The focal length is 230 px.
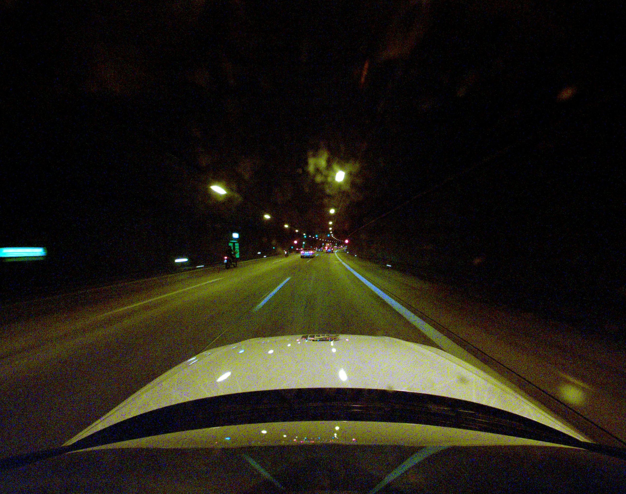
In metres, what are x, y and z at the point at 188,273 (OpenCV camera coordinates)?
(-7.93, 1.71, 14.41)

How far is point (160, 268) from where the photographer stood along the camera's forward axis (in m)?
15.0

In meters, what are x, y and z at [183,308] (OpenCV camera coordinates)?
(-3.51, 1.62, 6.12)

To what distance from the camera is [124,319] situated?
5161 millimetres

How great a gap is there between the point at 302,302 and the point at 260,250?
32.5 meters

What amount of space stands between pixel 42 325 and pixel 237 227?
24558mm

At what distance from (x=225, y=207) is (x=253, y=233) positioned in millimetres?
16008

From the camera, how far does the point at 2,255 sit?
7653 millimetres

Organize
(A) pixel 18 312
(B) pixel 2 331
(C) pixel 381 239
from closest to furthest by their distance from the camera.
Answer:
(B) pixel 2 331, (A) pixel 18 312, (C) pixel 381 239

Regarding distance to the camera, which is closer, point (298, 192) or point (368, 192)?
point (298, 192)

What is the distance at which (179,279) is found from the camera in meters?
11.6

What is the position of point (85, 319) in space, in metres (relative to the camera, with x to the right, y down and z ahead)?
(-5.15, 1.61, 5.19)

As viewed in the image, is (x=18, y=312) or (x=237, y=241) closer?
(x=18, y=312)

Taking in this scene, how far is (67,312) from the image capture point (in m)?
5.78

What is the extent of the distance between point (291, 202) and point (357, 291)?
39.0 feet

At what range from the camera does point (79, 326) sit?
4692 mm

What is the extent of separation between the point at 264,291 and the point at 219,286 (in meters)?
2.49

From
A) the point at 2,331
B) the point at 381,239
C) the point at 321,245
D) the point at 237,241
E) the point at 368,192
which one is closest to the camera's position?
the point at 2,331

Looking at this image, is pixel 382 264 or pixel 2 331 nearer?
pixel 2 331

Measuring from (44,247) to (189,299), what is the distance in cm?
687

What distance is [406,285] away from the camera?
916 cm

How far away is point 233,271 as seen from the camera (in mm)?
15202

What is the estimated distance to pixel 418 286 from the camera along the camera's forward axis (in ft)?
28.9
